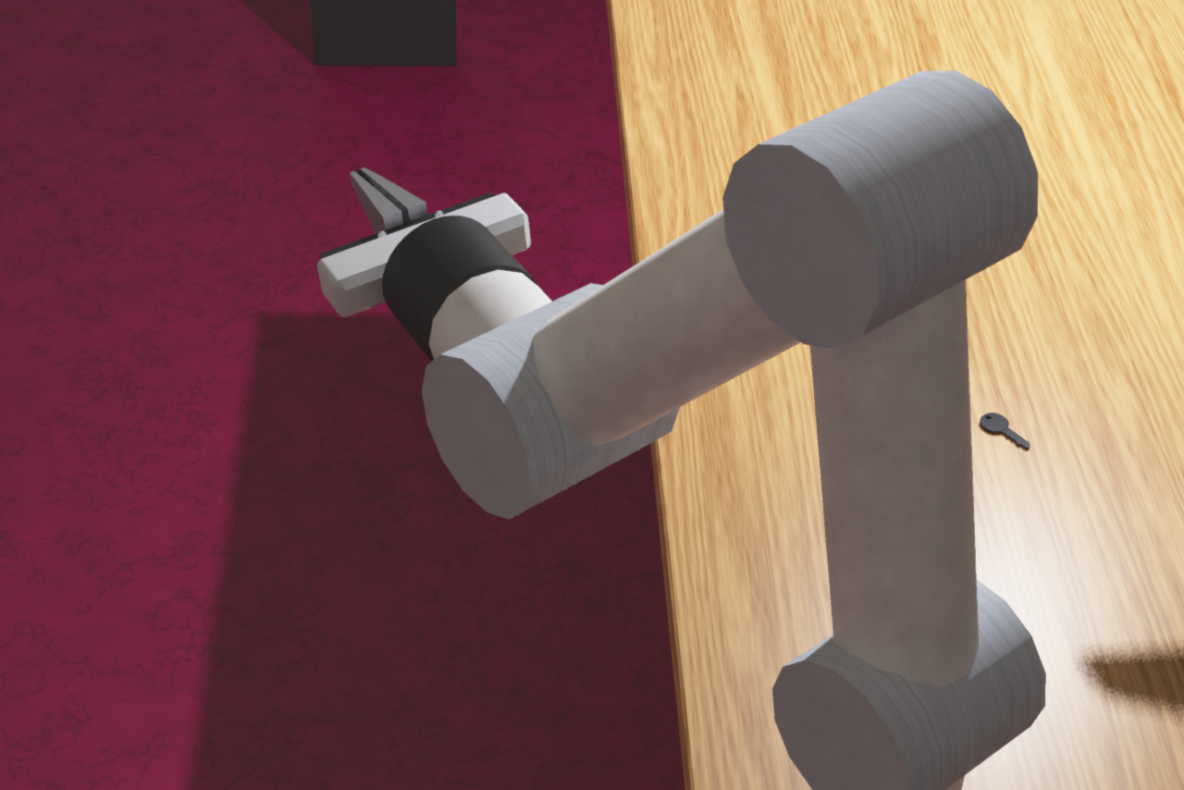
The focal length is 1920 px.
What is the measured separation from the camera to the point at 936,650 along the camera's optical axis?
32.71 inches

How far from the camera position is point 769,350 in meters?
0.81

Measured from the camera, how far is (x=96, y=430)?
2.39 m

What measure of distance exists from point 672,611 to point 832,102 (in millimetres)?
628

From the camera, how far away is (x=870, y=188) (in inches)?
27.97

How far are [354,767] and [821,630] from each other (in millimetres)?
938

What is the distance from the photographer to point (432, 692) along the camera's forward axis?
207.7 cm

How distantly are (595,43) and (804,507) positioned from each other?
6.669 ft

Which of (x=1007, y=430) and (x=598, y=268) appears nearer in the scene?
(x=1007, y=430)

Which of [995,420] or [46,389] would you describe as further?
[46,389]

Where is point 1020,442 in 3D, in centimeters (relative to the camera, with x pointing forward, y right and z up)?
(131.3, 29.3, -3.3)

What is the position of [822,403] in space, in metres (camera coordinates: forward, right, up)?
(0.793, 0.095, -0.004)

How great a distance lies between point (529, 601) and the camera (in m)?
2.19

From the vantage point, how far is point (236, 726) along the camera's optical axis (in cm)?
203.1

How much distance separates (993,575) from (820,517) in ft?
0.38

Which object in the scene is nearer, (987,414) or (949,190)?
(949,190)

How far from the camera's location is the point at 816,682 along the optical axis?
0.85 metres
